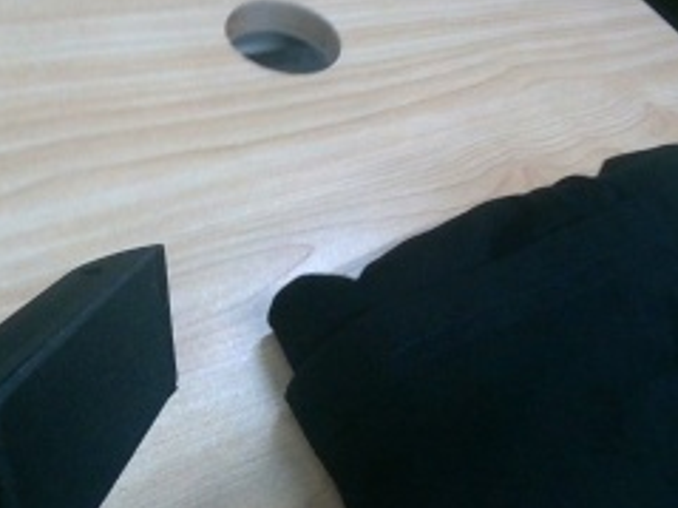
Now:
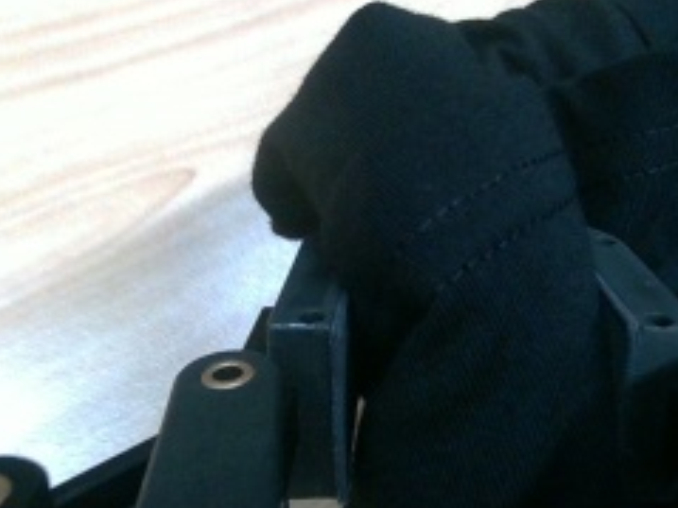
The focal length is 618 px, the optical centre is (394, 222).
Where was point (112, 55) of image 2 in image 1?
[245, 135]
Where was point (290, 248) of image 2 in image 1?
hidden
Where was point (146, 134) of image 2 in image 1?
[273, 209]
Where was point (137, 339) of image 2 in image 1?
[264, 391]
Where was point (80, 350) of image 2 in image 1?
[217, 395]
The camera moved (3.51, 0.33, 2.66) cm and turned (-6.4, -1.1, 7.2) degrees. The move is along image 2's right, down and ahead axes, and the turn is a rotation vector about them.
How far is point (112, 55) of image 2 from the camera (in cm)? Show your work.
Same point in image 1: (245, 135)
Lens distortion: small
Corrected for the turn = (245, 135) rotated by (6.4, 1.1, -7.2) degrees = (240, 83)
Disparity in x = 240 - 112 = 128 px
Pixels from centre = 240 - 394 = -154 px
Depth = (focal length * move right - pixels from centre * move ahead) / disparity = (618 * 3.51 - (-154) * 2.66) / 128 = (2169.18 - (-409.64)) / 128 = 2578.82 / 128 = 20.1 cm
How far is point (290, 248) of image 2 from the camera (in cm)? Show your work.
Same point in image 1: hidden, so can't triangulate
Estimated depth ≈ 17.2 cm
